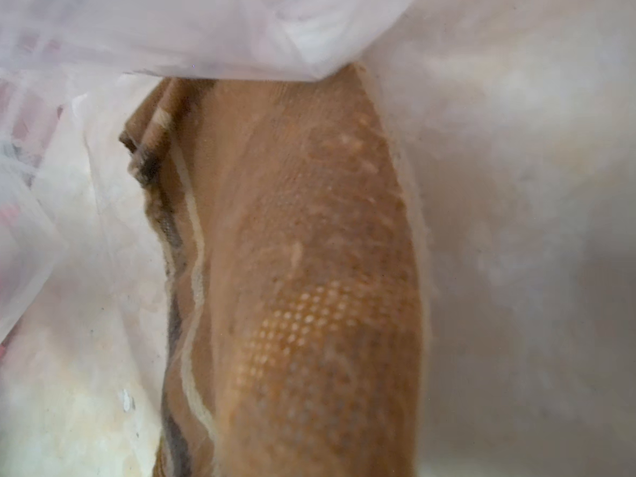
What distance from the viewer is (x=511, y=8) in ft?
0.550

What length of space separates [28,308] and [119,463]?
0.256 metres

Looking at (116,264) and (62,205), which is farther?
(62,205)

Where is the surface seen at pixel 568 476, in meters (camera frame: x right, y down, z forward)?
(0.075, 0.067, 0.120)

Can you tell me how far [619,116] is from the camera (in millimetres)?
136

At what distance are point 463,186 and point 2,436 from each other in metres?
0.459

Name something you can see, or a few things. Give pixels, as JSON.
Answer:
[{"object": "scarf", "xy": [305, 271]}]

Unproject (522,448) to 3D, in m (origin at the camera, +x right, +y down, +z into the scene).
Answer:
(0.066, 0.064, 0.127)

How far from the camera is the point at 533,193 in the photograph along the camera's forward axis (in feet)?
0.469

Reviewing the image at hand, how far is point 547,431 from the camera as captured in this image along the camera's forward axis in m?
0.125

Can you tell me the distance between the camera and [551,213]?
0.139m

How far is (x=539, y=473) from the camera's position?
0.404ft

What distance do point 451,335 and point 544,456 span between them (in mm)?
42

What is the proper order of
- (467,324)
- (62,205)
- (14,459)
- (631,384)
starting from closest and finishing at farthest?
(631,384)
(467,324)
(14,459)
(62,205)

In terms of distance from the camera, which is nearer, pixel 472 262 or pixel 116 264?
pixel 472 262

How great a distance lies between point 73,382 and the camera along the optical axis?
28.8 centimetres

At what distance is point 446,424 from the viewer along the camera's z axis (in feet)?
0.455

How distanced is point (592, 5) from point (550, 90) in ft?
0.117
